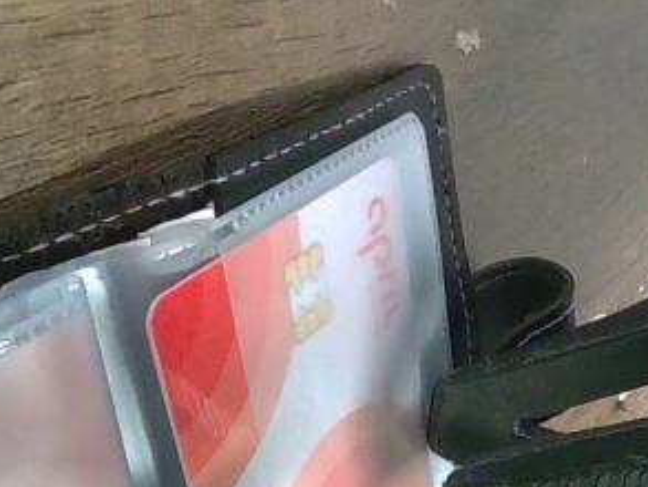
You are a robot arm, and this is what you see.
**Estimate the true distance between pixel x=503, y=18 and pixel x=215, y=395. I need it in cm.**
approx. 10.2 centimetres

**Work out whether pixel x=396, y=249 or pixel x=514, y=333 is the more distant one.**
pixel x=514, y=333

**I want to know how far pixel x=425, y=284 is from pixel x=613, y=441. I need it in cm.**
approx. 3.9 centimetres

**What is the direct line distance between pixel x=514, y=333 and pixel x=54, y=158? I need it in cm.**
approx. 9.1 centimetres

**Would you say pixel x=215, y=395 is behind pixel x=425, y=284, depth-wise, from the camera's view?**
no

